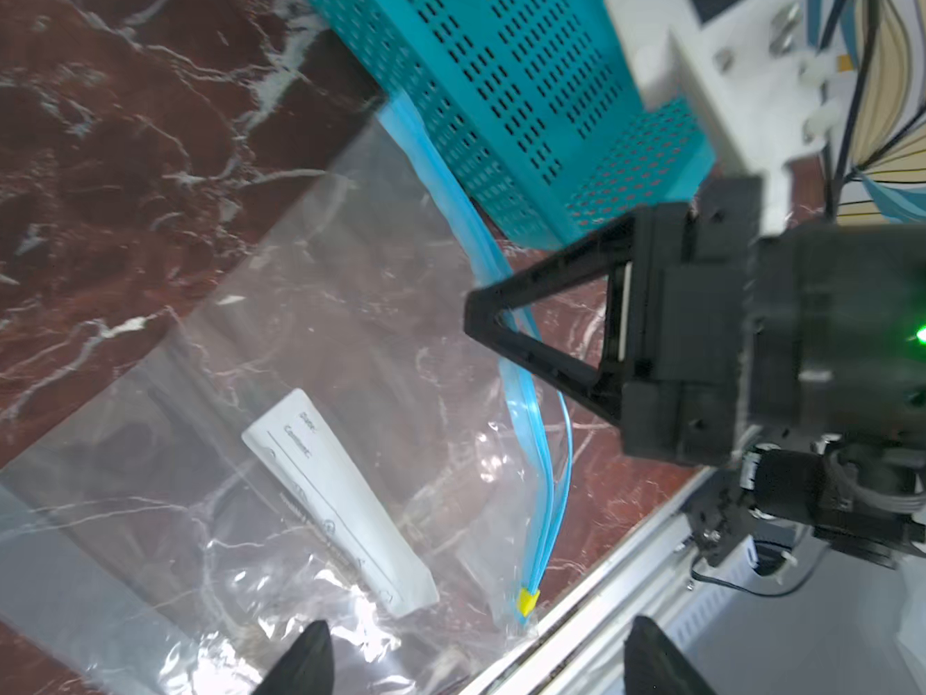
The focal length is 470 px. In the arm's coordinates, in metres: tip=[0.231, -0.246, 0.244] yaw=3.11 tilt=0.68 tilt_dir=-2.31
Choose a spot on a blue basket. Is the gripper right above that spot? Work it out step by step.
Blue basket: at (497, 45)
Where the gripper would land: (311, 466)
Gap right in the picture: about 0.129 m
Gap up in the picture: about 0.290 m
Picture right, in the arm's axes = (cos(yaw), sin(yaw)) = (cos(3.11), sin(3.11)) = (-1.000, 0.032)
Picture up, in the arm's axes = (-sin(yaw), cos(yaw)) = (-0.032, -1.000)
Move = gap right * picture right + gap up * picture up = 0.129 * (-1.000, 0.032) + 0.290 * (-0.032, -1.000) = (-0.138, -0.286) m
Target = tip + move = (0.231, -0.246) + (-0.138, -0.286) = (0.093, -0.532) m
Length of the move = sqrt((-0.138)^2 + (-0.286)^2) = 0.318 m
Lined up (within 0.02 m)? 0.318 >= 0.02, so no
